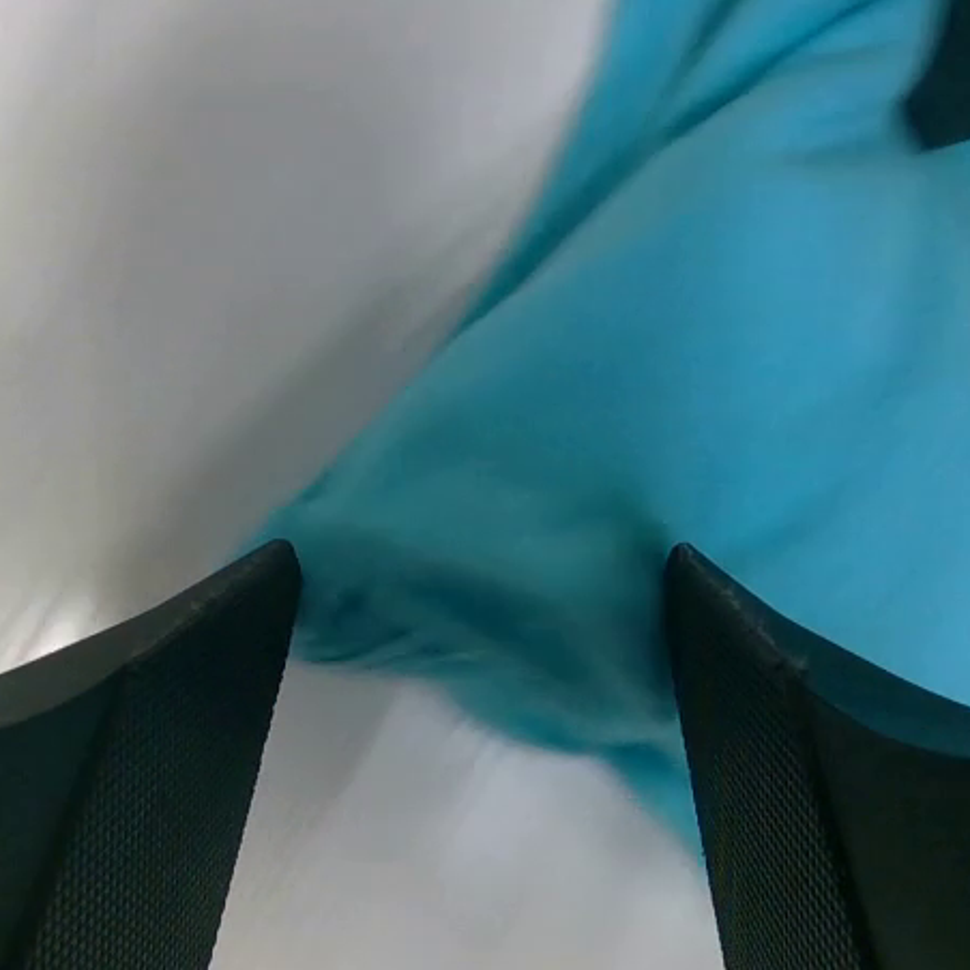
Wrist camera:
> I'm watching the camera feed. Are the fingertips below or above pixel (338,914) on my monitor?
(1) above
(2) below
(1) above
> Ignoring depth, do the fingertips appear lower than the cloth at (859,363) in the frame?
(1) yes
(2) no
(1) yes
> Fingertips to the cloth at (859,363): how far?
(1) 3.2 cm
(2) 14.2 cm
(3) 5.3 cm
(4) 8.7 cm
(4) 8.7 cm
